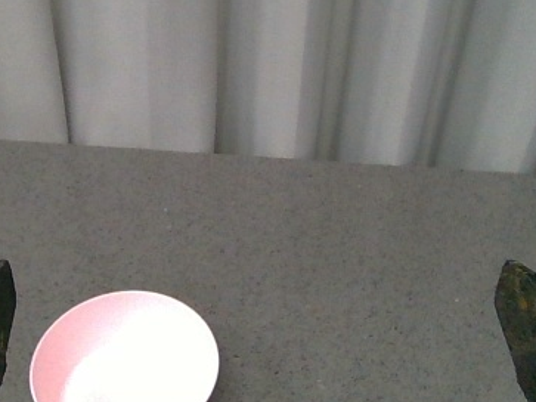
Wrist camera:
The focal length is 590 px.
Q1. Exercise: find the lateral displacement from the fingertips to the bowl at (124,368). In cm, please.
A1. left 6.1 centimetres

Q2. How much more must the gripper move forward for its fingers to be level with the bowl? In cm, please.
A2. 21.6 centimetres

